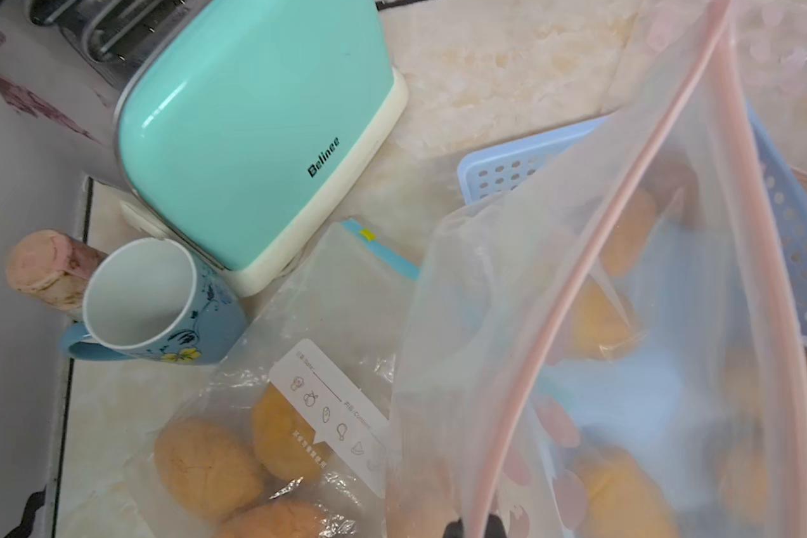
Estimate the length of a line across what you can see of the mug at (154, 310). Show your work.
True span ≈ 8.3 cm
Opposite edges: (152, 360), (157, 238)
Span in the image = √((157 - 152)² + (360 - 238)²) = 122 px
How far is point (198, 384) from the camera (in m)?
0.387
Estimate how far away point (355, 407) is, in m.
0.329
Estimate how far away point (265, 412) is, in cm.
32.3
